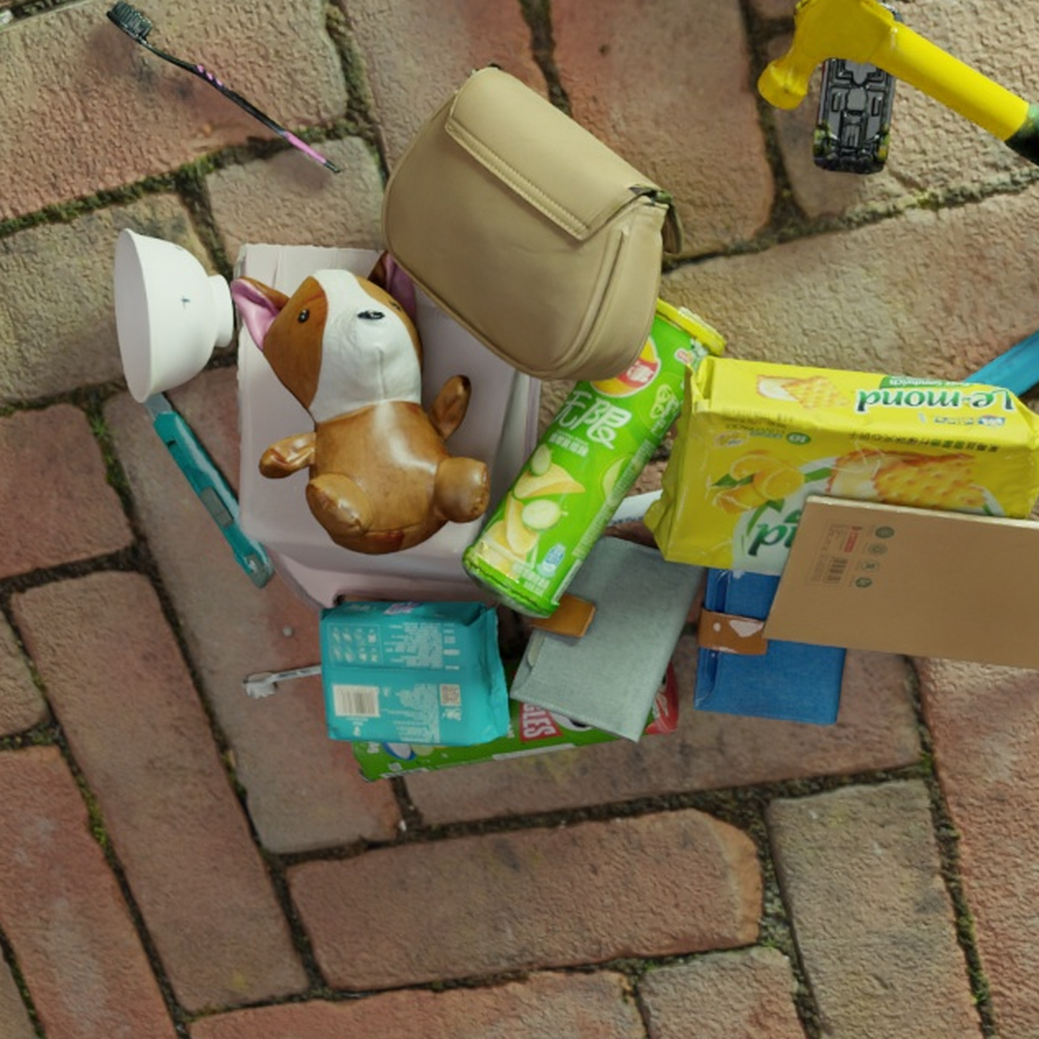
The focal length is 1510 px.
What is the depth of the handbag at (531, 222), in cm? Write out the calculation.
Edges: (409, 144), (650, 331)
Physical size ≈ 19.1 cm
Size in pixels = √((650 - 409)² + (331 - 144)²) = 305 px
Distance = focal length × physical size / size in pixels = 1510 × 19.1 / 305 = 94.6 cm
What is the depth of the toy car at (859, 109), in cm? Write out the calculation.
Edges: (860, 62), (847, 172)
Physical size ≈ 6.9 cm
Size in pixels = √((860 - 847)² + (172 - 62)²) = 111 px
Distance = focal length × physical size / size in pixels = 1510 × 6.9 / 111 = 93.9 cm
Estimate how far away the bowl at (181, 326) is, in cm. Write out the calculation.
Edges: (144, 234), (144, 403)
Physical size ≈ 11.6 cm
Size in pixels = 403 - 234 = 169 px
Distance = focal length × physical size / size in pixels = 1510 × 11.6 / 169 = 103.6 cm
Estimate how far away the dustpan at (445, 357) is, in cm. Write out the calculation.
Edges: (371, 249), (371, 598)
Physical size ≈ 24.9 cm
Size in pixels = 598 - 249 = 349 px
Distance = focal length × physical size / size in pixels = 1510 × 24.9 / 349 = 107.7 cm
